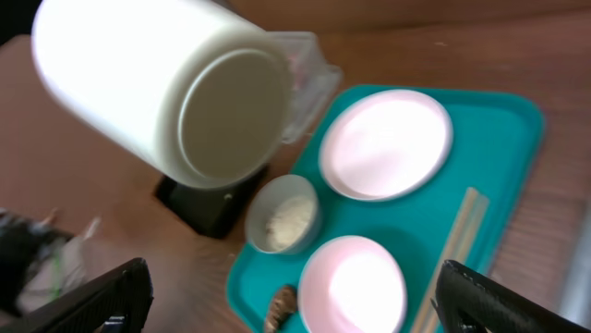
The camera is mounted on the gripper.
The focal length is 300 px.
[request] The surface at (565,210) is how far from the camera in millimeters? Just the number.
[reply] 289
[request] The cup located at (175,92) is how far from the camera in millimeters? Just the number.
[reply] 83
[request] The surface at (439,63) is how far from the camera in millimeters? Just the number.
[reply] 470
[request] The surface at (527,135) is how far from the camera in millimeters? Just the number.
[reply] 337
